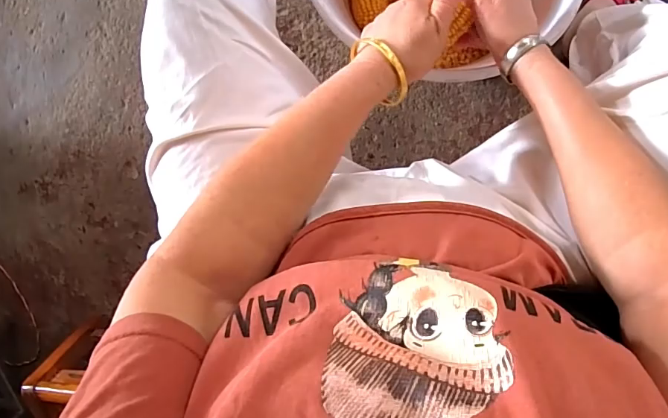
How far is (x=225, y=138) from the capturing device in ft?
1.383

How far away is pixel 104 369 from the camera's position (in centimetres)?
22.4

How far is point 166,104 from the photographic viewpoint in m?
0.428

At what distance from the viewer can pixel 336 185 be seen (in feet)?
1.259

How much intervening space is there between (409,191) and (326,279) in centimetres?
12.2

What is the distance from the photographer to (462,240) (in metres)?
0.311

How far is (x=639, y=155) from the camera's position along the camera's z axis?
296 mm

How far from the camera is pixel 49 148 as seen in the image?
0.911 m

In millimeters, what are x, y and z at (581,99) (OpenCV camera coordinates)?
(195, -95, 326)

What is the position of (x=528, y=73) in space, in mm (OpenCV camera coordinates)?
(156, -117, 346)

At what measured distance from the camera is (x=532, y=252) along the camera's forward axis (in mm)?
316

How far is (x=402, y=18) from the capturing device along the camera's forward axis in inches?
14.10

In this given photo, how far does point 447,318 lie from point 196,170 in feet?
0.953

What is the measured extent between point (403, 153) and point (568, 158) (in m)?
0.501

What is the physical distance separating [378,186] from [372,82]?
8.3 centimetres

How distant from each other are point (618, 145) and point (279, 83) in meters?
0.320

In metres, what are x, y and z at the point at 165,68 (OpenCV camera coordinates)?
(-0.171, -0.143, 0.424)

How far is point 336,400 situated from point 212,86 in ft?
1.072
